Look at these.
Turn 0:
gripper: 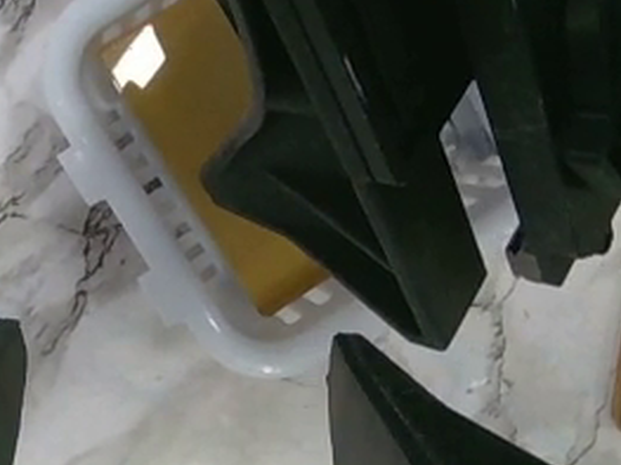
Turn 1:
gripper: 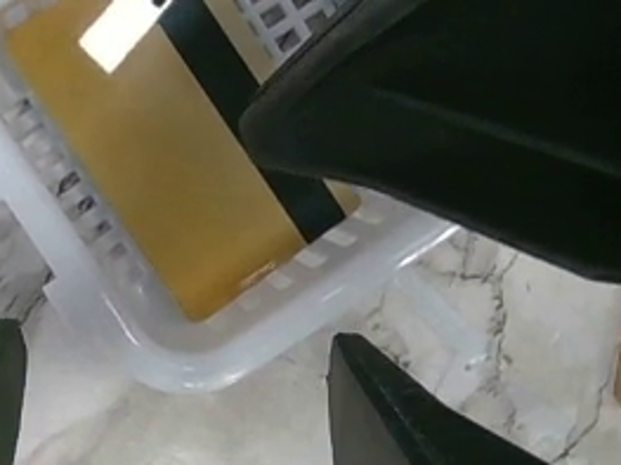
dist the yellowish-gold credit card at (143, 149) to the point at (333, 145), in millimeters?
67 millimeters
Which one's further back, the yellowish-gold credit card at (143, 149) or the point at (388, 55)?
The yellowish-gold credit card at (143, 149)
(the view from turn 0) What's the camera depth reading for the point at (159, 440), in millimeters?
264 millimeters
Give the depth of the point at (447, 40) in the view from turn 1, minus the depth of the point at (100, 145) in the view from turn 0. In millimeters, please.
-68 millimeters
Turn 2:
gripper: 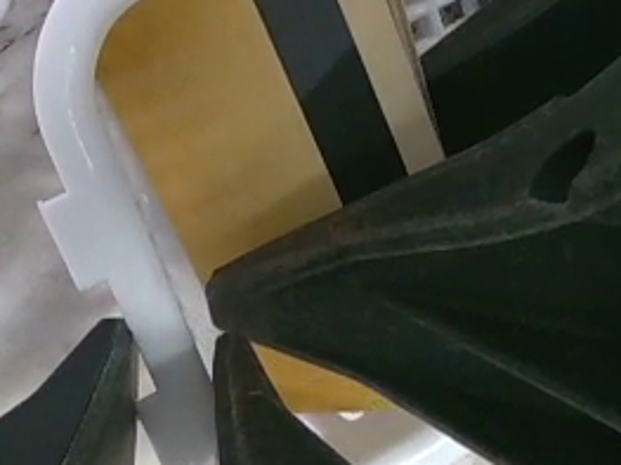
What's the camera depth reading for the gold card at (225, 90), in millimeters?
148 millimeters
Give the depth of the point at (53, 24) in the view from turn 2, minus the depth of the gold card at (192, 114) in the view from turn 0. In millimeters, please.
-124 millimeters
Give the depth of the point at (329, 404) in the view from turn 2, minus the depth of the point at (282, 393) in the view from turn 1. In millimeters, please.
-93 millimeters
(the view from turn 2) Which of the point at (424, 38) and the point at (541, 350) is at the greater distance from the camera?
The point at (424, 38)
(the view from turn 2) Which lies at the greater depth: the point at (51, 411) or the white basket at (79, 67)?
The white basket at (79, 67)
